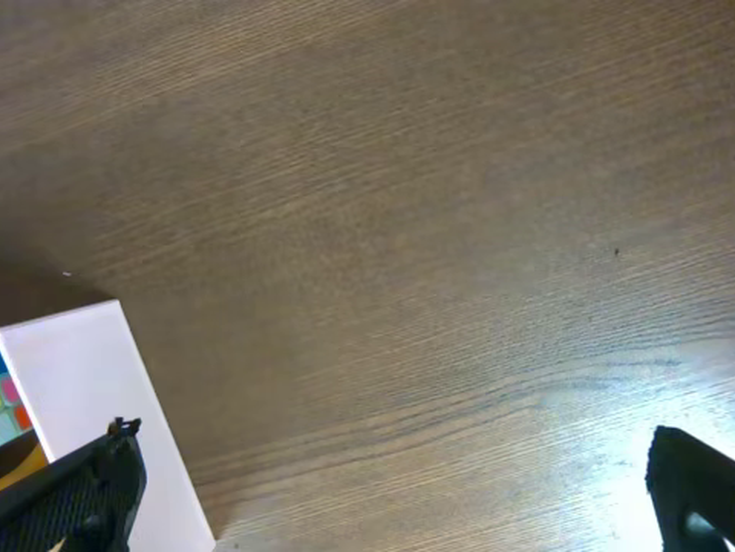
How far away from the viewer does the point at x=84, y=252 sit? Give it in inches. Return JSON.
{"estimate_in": 13.2}
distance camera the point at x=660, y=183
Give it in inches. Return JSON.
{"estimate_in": 12.2}
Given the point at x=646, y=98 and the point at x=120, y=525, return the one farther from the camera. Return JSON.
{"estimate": "point at x=646, y=98"}
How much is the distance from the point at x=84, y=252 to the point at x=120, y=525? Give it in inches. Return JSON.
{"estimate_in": 11.5}
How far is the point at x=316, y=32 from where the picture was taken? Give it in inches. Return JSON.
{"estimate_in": 12.4}
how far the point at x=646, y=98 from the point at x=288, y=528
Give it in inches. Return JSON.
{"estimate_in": 14.6}
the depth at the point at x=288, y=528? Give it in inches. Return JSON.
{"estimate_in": 13.6}
